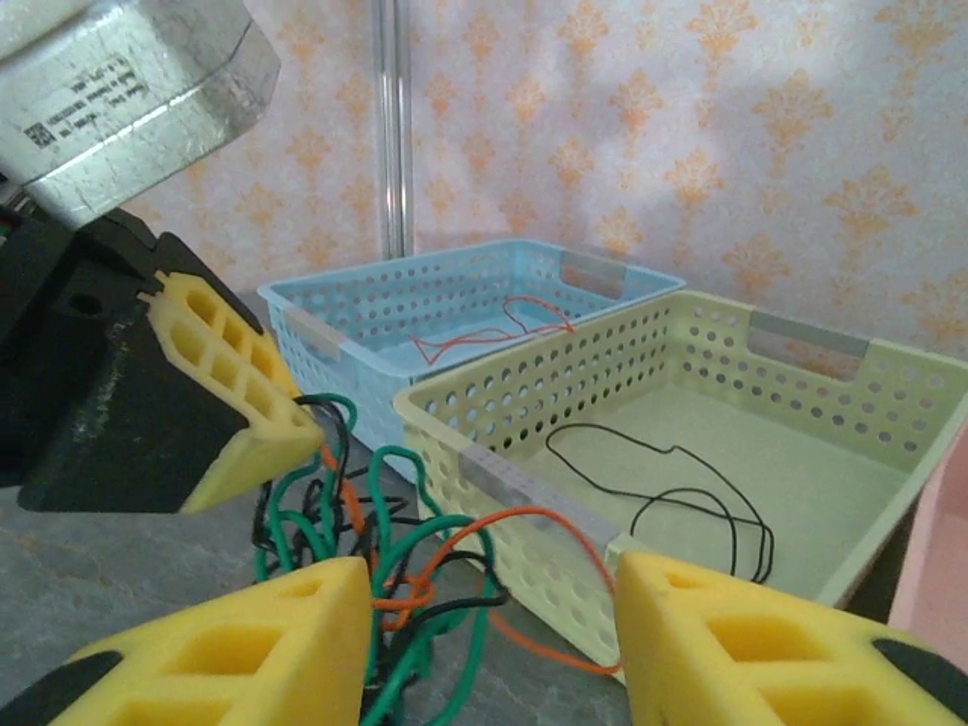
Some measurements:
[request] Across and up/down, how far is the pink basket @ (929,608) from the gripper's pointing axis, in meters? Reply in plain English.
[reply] The in-plane displacement from the gripper axis to the pink basket @ (929,608) amounts to 0.214 meters right and 0.163 meters down.
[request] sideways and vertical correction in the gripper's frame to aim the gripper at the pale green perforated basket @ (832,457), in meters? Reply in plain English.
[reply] In the gripper's frame, pointing the fingers straight at the pale green perforated basket @ (832,457) calls for a shift of 0.234 meters right and 0.165 meters down.
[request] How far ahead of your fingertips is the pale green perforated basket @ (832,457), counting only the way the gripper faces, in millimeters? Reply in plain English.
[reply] In the gripper's forward direction, the gap from the tips to the pale green perforated basket @ (832,457) measures 264 millimeters.
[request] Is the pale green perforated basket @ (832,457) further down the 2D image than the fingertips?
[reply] No.
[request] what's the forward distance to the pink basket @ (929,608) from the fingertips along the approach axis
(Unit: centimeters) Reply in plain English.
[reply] The axial distance from the jaws to the pink basket @ (929,608) is 13.5 centimeters.
